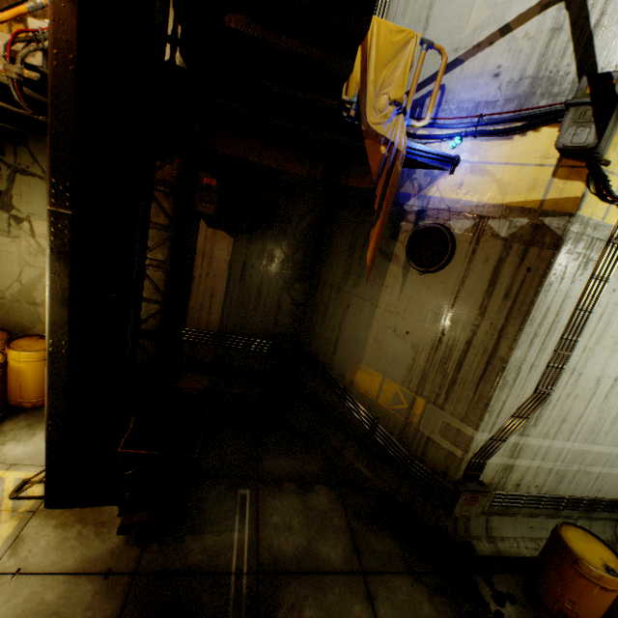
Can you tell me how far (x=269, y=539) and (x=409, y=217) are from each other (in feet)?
18.4

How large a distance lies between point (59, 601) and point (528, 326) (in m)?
6.57

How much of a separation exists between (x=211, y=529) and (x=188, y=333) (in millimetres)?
3937

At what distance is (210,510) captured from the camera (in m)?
4.74

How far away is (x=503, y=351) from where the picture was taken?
451cm

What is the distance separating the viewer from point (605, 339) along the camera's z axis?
4.61 metres

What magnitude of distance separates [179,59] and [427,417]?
777 centimetres

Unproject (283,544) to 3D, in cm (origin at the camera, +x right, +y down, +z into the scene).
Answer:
(-37, 344, 452)

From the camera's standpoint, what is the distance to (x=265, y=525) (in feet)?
15.5

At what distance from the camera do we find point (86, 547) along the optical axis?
3.90 meters

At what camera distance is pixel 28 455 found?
490 centimetres

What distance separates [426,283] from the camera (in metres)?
5.29

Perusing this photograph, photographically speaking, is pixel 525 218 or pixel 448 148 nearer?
pixel 525 218

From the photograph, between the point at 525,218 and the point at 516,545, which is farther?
the point at 516,545

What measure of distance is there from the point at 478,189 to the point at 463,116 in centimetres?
121

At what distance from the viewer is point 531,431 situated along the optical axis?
4.96 meters

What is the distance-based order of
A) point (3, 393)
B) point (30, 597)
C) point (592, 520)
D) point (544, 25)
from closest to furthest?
point (30, 597)
point (544, 25)
point (3, 393)
point (592, 520)

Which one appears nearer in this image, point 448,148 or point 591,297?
point 591,297

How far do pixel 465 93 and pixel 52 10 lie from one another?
5.15m

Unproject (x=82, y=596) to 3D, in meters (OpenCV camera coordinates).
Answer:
(-2.53, 3.20, 3.45)

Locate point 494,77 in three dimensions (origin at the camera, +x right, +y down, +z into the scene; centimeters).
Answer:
(270, -336, 449)

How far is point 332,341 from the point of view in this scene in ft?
22.3

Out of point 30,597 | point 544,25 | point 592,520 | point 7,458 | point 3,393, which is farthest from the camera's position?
point 592,520
